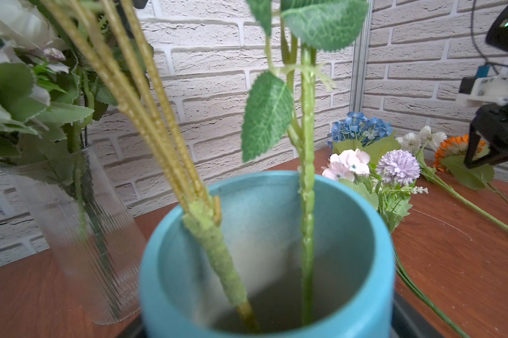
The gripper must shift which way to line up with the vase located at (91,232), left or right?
left
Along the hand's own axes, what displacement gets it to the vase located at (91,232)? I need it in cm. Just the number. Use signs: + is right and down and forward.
-20.7, 7.2, 10.3
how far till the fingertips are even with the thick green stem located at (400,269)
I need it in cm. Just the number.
12.2
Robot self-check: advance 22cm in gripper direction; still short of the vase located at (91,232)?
No.
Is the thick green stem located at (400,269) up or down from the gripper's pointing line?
down
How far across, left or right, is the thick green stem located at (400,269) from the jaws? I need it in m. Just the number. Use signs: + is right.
0.168
